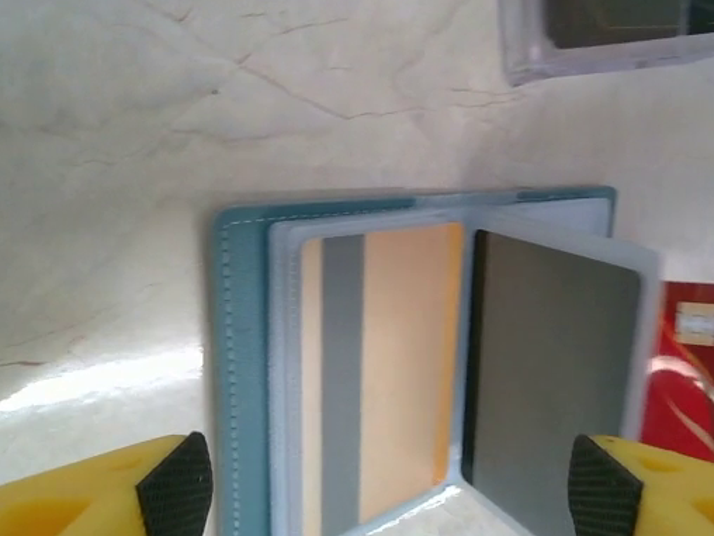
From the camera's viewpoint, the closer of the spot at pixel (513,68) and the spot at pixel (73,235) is the spot at pixel (73,235).
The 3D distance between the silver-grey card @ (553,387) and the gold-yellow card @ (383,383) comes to 45 mm.
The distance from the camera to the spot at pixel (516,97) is 172 mm.
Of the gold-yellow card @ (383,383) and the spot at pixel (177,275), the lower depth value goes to the spot at pixel (177,275).
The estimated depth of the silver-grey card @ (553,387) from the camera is 142 mm.
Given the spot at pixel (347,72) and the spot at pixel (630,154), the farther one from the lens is the spot at pixel (630,154).
